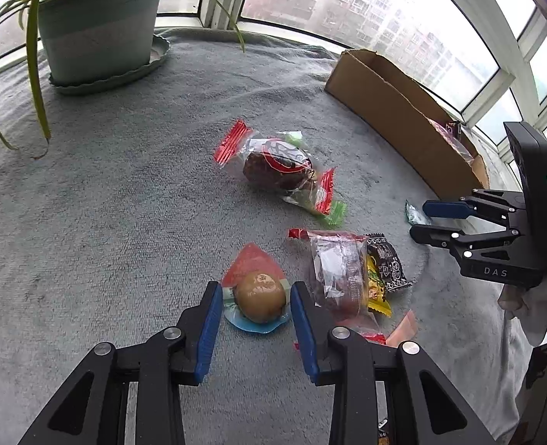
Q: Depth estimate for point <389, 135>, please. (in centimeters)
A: 25.1 cm from the camera.
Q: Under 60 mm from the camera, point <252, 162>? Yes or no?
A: No.
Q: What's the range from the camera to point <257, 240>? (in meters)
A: Maybe 0.143 m.
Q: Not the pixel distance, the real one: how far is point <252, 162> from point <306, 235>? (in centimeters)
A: It's about 5.5 cm.
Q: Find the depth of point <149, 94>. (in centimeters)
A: The depth is 17.4 cm.
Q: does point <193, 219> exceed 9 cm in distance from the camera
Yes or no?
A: Yes.
